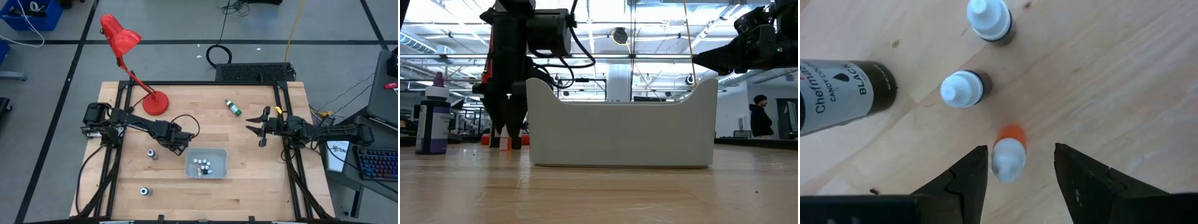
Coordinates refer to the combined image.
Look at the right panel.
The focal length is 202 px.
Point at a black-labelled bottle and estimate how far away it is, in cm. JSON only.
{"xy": [837, 93], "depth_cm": 9.1}
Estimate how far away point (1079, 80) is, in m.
0.118
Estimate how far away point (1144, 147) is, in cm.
12.2
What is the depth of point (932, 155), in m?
0.141
